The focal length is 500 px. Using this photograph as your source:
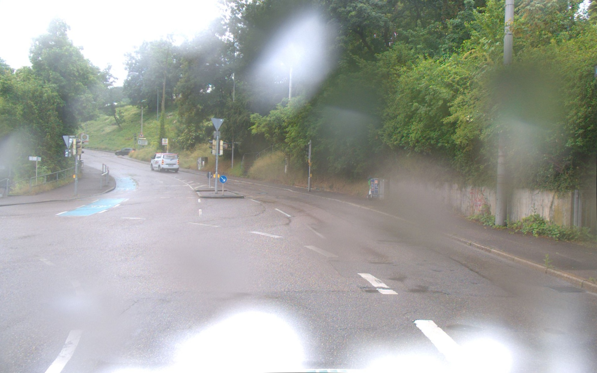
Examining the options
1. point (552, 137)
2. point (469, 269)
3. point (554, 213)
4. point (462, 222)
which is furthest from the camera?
point (462, 222)

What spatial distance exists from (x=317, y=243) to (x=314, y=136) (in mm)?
23494

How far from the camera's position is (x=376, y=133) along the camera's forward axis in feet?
78.9

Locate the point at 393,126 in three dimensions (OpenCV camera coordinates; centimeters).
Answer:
(392, -237, 2181)

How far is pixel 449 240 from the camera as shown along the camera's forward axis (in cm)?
1288

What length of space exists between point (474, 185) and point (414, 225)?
3.17m

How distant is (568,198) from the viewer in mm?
12601

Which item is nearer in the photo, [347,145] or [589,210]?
[589,210]

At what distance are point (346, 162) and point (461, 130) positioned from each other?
15.4 m

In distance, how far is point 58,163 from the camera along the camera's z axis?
3525cm

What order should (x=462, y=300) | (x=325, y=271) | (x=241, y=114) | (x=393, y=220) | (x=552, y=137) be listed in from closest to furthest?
1. (x=462, y=300)
2. (x=325, y=271)
3. (x=552, y=137)
4. (x=393, y=220)
5. (x=241, y=114)

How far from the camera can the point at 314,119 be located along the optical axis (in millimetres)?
34891

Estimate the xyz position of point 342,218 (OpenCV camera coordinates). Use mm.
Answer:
(1402, 1199, 17954)

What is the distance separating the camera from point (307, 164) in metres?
37.5

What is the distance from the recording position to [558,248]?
1086cm

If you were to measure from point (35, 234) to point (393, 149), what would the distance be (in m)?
16.2

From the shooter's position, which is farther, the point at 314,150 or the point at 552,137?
the point at 314,150

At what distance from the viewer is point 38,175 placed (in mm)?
30947

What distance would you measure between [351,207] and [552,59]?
40.5 feet

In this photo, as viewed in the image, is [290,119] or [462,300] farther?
[290,119]

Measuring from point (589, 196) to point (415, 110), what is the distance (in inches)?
363

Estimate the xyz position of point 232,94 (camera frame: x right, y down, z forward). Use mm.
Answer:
(-7934, -9446, 55834)

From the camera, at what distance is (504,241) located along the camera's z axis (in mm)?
12053
